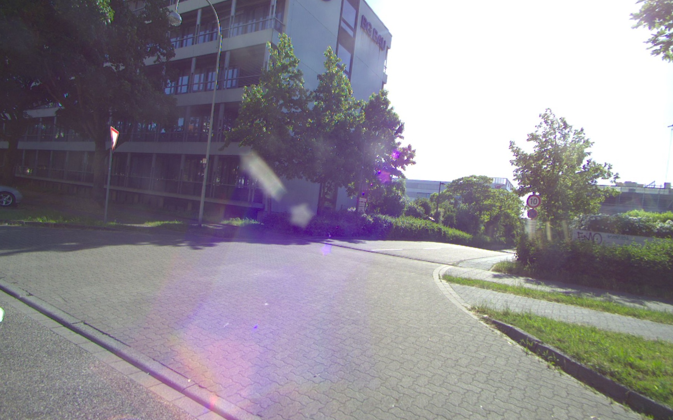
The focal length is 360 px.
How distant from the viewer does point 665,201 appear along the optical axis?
76302mm

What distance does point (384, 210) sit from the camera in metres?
28.1

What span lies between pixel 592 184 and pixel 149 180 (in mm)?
29883

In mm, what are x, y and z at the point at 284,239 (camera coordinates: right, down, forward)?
(-2084, 1153, 14576)

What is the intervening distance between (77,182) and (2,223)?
33793 millimetres

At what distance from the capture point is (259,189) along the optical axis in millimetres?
23678

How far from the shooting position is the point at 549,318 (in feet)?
17.7

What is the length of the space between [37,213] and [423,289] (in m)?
14.7

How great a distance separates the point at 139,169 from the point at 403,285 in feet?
111

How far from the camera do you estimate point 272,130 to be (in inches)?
626

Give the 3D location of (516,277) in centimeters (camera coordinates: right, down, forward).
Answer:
(523, 188, 1036)

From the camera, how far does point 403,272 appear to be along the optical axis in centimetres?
916

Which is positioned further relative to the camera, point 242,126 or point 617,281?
point 242,126

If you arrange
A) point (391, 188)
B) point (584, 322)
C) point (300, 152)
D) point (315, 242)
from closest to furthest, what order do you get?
point (584, 322), point (315, 242), point (300, 152), point (391, 188)

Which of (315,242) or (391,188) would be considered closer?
(315,242)

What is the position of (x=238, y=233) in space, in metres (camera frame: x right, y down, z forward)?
(-4.01, 0.92, 14.90)

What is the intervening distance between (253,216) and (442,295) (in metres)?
19.7

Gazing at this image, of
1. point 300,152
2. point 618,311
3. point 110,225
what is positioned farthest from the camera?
point 300,152

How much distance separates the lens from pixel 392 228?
22.3 metres

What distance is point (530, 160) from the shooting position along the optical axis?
17.9 meters

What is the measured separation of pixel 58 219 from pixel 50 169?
35.3m

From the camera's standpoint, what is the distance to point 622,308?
690 centimetres

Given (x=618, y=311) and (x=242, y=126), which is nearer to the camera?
(x=618, y=311)
